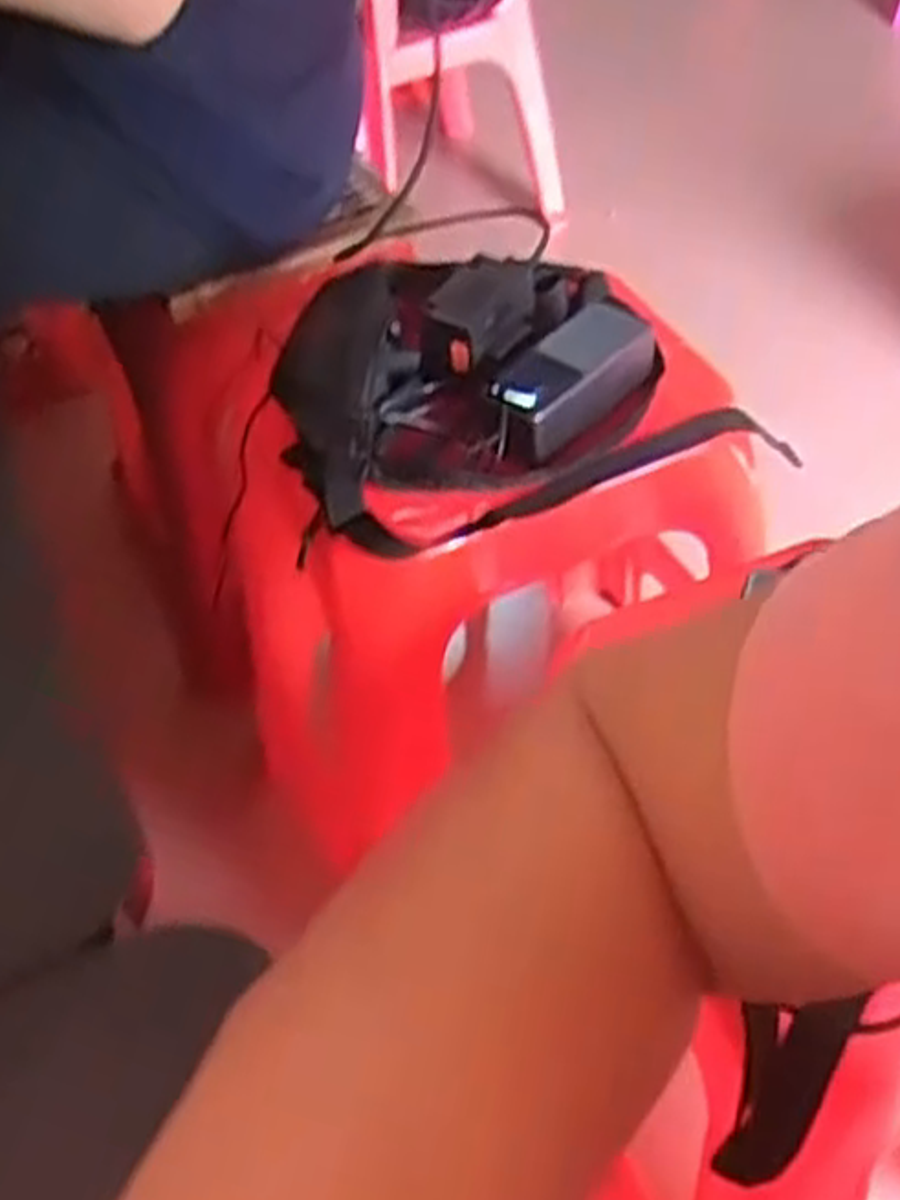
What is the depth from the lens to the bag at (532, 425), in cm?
91.3
